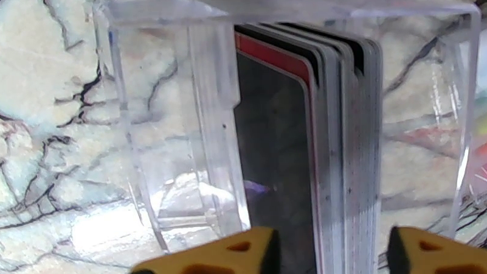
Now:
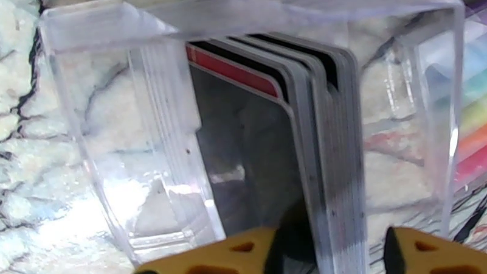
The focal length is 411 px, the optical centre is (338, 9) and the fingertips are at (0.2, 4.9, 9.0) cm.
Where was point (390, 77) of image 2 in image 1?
[432, 74]
